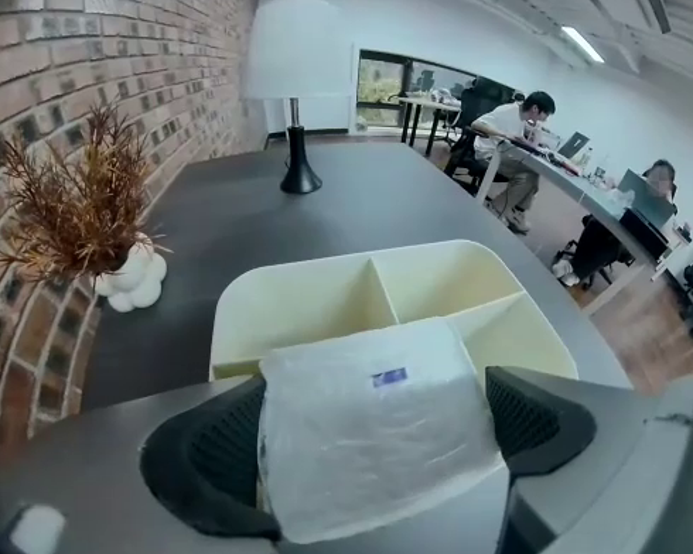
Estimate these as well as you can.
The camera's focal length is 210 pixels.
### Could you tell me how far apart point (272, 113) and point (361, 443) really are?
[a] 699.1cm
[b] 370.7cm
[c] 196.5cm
b

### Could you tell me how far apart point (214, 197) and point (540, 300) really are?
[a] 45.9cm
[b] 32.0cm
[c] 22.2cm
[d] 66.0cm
d

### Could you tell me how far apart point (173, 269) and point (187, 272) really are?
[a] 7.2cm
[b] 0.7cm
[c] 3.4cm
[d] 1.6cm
c

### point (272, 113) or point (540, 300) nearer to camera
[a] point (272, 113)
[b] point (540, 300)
b

